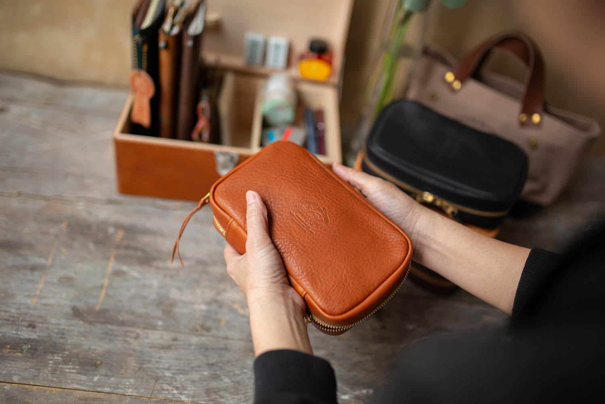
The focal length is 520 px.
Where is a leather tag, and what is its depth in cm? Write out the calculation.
Position in the image: (141, 97)
Opposite edges: (140, 70), (142, 125)
Span in the image = √((142 - 140)² + (125 - 70)²) = 55 px
Physical span ≈ 7.3 cm
Depth = focal length × physical span / span in the image = 520 × 7.3 / 55 = 69.0 cm
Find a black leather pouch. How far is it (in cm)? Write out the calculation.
Position in the image: (446, 163)
Opposite edges: (371, 129), (518, 196)
Span in the image = √((518 - 371)² + (196 - 129)²) = 162 px
Physical span ≈ 20.4 cm
Depth = focal length × physical span / span in the image = 520 × 20.4 / 162 = 65.5 cm
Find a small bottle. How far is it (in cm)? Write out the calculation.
Position in the image: (316, 61)
Opposite edges: (313, 79), (320, 39)
Span in the image = √((320 - 313)² + (79 - 39)²) = 41 px
Physical span ≈ 6.3 cm
Depth = focal length × physical span / span in the image = 520 × 6.3 / 41 = 79.9 cm
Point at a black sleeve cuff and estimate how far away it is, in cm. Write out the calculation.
Position in the image: (533, 276)
Opposite edges: (512, 316), (547, 251)
Span in the image = √((547 - 512)² + (316 - 251)²) = 74 px
Physical span ≈ 7.2 cm
Depth = focal length × physical span / span in the image = 520 × 7.2 / 74 = 50.6 cm
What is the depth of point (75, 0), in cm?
78.5
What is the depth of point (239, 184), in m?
0.528
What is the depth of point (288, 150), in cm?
55.8
